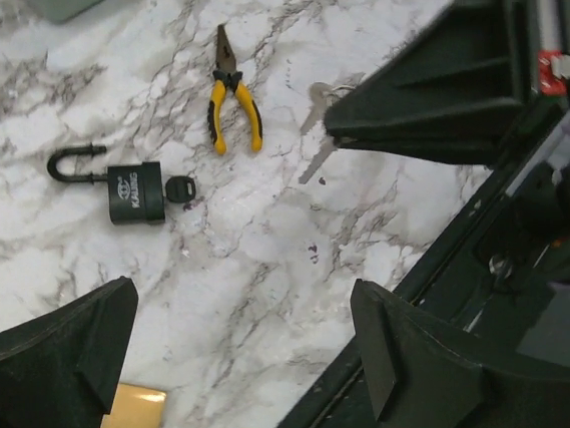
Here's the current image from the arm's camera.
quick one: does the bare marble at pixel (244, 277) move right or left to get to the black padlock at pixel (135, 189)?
left

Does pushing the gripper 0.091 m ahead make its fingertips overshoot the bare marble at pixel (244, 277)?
no

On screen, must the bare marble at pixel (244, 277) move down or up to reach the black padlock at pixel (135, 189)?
up

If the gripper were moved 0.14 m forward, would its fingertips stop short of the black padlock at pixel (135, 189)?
yes

